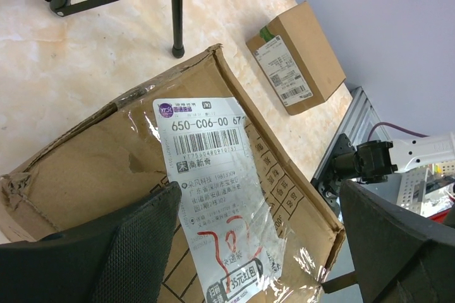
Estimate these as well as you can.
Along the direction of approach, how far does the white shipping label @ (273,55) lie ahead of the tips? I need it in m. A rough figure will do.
0.40
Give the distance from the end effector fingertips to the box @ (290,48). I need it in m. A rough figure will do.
0.41
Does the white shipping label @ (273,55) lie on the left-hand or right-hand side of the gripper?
right
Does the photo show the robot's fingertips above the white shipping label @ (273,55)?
no
